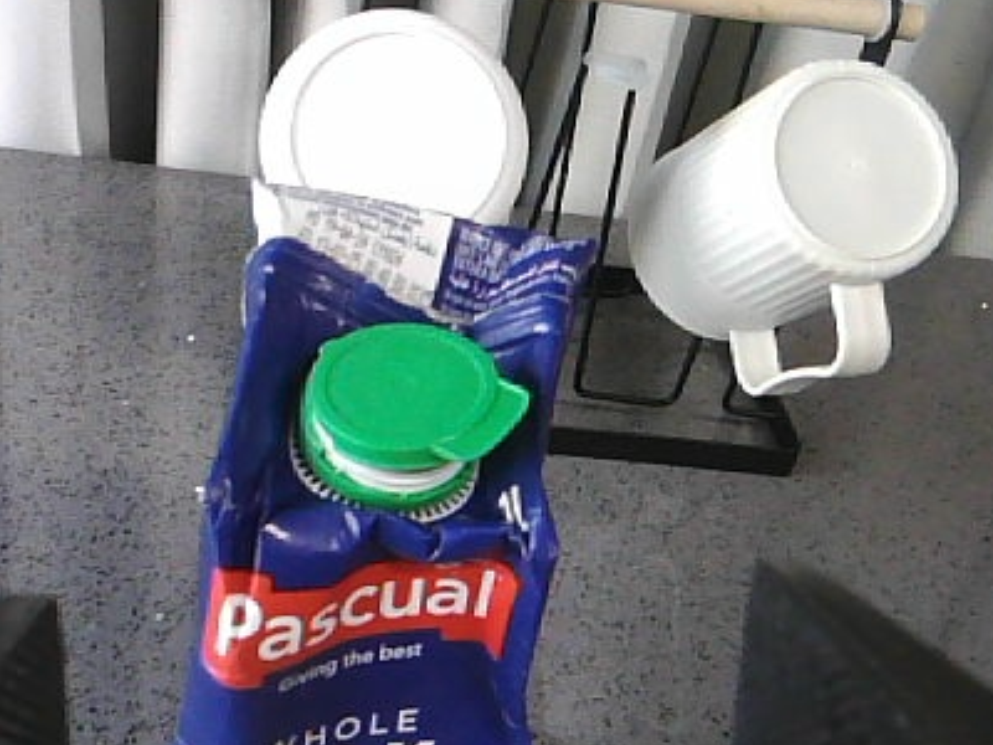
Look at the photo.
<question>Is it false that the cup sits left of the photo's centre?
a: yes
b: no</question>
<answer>a: yes</answer>
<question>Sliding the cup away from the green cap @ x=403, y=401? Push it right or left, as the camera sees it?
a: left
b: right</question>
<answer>b: right</answer>
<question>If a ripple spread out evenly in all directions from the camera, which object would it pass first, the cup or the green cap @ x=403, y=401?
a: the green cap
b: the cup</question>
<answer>a: the green cap</answer>
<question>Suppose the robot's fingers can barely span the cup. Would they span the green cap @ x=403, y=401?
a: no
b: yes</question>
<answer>b: yes</answer>
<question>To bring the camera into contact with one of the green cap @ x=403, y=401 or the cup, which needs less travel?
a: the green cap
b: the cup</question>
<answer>a: the green cap</answer>
